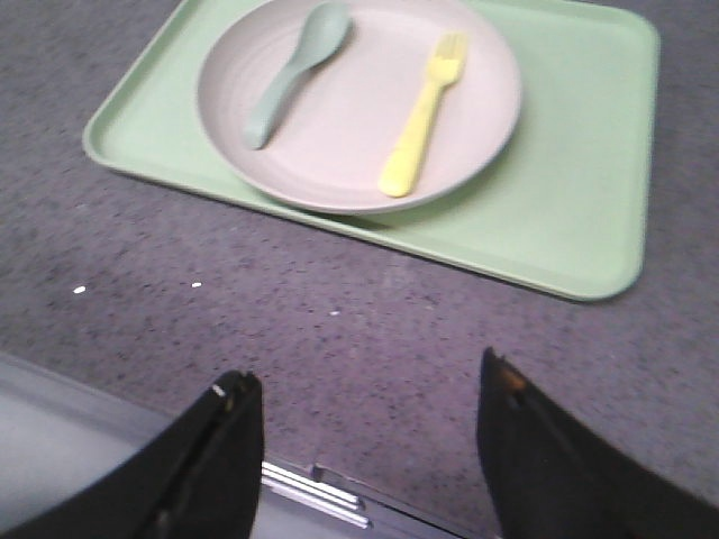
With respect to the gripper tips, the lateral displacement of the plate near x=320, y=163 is 0.030 m left.
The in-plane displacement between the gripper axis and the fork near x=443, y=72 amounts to 0.060 m right and 0.054 m up.
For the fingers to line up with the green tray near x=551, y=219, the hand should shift 0.119 m right.
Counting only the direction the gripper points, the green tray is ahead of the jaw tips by 0.242 m.
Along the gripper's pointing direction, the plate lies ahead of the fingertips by 0.285 m.
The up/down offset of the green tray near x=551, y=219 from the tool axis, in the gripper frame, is 0.031 m down.
